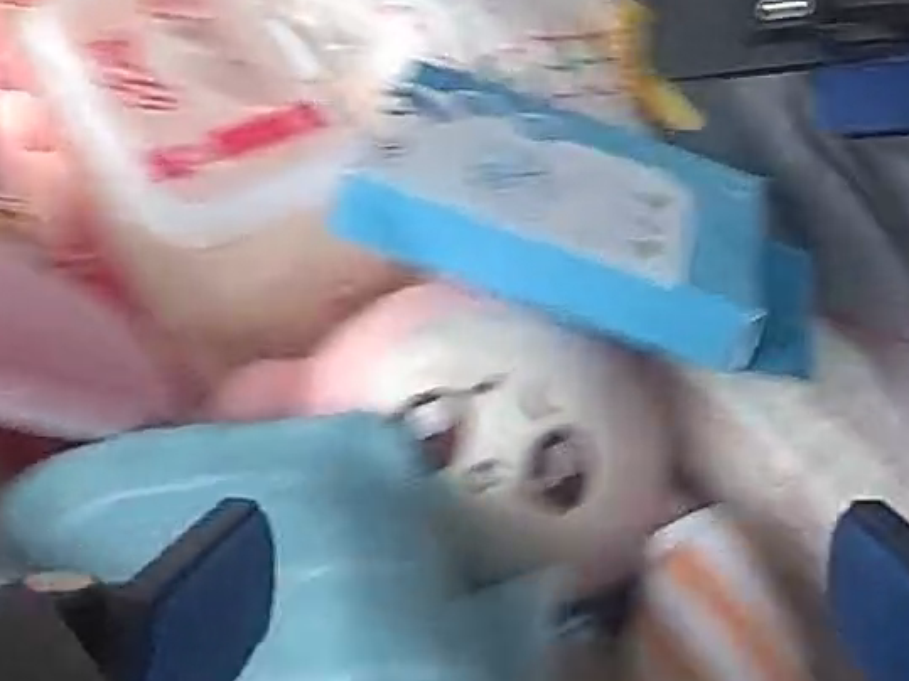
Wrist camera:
**How big is the box near (609, 230) along its longest side, in centimetres? Return JSON.**
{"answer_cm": 11.1}

